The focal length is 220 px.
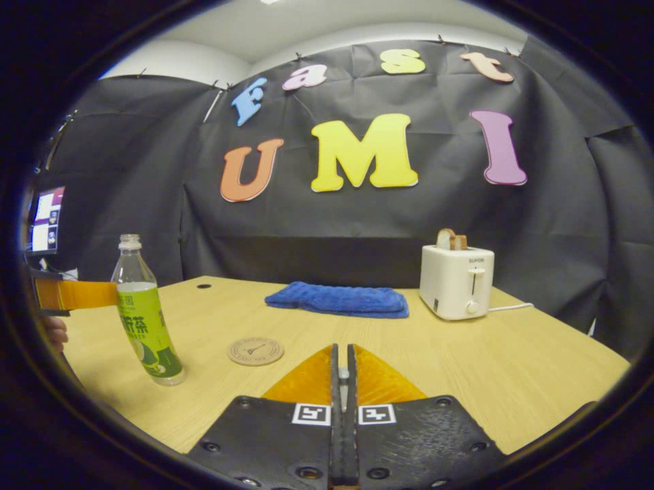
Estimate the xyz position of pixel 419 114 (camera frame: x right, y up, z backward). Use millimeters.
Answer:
(299, 505, -573)

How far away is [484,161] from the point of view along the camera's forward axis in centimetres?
47.7

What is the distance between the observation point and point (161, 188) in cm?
82.1

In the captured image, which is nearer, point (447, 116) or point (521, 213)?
point (521, 213)

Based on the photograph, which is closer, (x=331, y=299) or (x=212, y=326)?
(x=212, y=326)

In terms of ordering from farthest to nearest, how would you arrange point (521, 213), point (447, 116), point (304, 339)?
1. point (447, 116)
2. point (521, 213)
3. point (304, 339)

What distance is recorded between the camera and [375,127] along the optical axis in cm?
63.4

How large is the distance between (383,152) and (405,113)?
202mm

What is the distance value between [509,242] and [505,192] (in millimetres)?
169

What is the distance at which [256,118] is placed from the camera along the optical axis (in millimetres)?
847

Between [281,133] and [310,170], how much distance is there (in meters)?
0.269

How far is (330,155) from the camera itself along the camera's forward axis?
69.3 centimetres

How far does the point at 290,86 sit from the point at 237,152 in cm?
45.7

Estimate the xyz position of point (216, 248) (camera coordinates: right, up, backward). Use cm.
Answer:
(-47.2, -1.2, -85.4)

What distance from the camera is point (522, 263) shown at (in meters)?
0.468

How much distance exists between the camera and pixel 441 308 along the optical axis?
0.394 metres

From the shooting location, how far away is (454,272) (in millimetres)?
369

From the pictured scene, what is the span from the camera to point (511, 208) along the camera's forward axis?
464 millimetres

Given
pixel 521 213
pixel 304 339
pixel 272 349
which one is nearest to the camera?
pixel 272 349

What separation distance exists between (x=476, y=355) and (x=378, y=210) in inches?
19.85

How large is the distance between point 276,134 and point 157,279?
2.962 feet

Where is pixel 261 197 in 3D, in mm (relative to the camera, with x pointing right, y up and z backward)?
(-244, 202, -779)
